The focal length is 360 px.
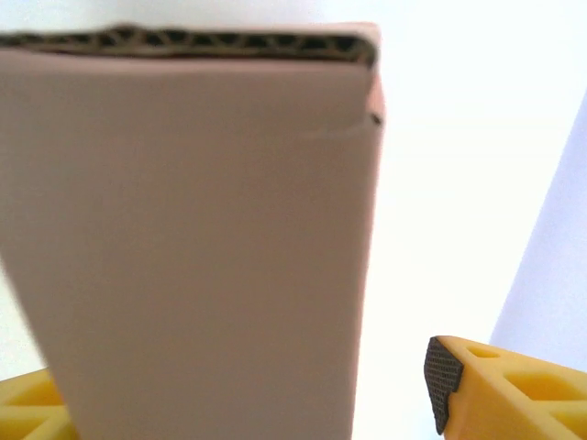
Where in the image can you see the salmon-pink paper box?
(193, 247)

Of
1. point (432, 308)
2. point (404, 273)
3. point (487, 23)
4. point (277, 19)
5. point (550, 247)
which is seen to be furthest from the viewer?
point (550, 247)

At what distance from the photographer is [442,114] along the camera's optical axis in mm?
221

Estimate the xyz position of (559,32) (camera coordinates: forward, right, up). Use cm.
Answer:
(29.6, 22.0, 15.6)

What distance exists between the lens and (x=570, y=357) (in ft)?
1.568

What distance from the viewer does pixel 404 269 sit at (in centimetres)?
26.8

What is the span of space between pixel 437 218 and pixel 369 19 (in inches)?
6.59

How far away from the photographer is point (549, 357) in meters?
0.495

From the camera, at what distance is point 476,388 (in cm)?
7.1

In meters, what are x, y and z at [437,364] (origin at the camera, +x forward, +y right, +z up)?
(0.089, 0.036, -0.036)

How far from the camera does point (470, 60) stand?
21.9cm

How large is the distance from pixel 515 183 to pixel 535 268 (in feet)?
0.627

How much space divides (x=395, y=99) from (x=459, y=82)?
6.6 centimetres

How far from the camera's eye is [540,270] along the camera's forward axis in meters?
0.484

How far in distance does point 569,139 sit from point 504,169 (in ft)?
0.591

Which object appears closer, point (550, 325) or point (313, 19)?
point (313, 19)

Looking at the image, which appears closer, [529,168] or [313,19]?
[313,19]

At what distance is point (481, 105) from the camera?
25.1 centimetres
